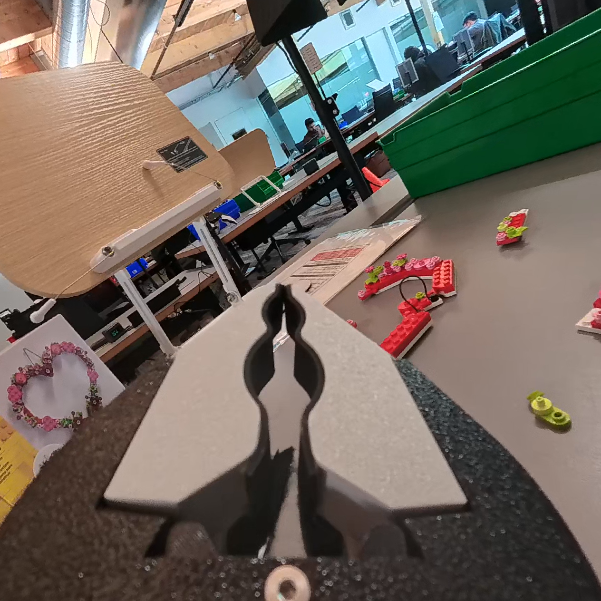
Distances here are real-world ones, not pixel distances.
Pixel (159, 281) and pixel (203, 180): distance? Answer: 378.3 cm
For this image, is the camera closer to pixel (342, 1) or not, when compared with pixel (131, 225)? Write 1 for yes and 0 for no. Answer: 0
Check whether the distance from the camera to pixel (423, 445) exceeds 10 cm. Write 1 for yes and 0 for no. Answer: 0
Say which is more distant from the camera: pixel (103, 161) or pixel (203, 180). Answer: pixel (203, 180)
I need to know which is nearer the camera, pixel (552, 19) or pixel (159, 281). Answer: pixel (552, 19)
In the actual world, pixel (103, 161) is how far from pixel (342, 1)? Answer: 55.5 cm
